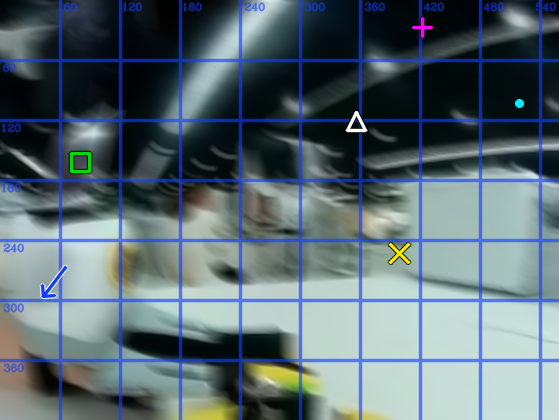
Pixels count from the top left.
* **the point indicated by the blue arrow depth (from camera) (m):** 0.10
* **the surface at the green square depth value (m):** 0.67
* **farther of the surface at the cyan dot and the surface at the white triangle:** surface at the white triangle
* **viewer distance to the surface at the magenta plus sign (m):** 2.35
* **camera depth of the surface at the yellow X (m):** 2.67
